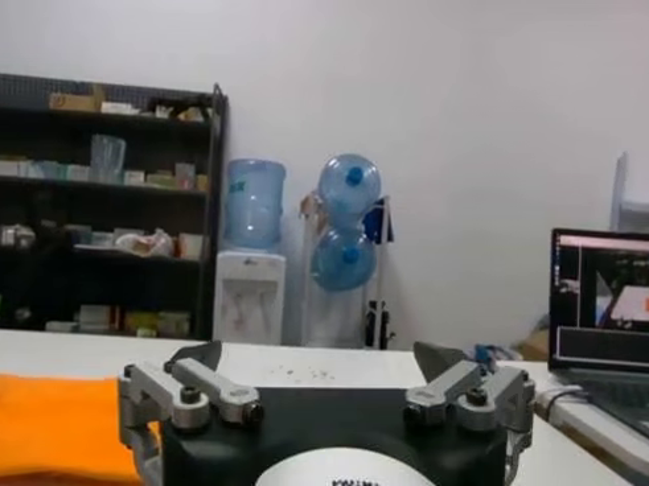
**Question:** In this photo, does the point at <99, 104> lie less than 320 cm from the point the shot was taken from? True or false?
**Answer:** true

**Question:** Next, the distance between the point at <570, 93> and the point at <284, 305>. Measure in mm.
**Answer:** around 1887 mm

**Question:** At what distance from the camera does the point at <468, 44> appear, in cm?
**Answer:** around 229.7 cm

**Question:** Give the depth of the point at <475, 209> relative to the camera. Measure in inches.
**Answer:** around 92.8 in

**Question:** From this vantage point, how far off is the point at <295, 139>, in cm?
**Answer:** around 221.9 cm

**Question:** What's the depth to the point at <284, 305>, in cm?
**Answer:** around 214.9 cm

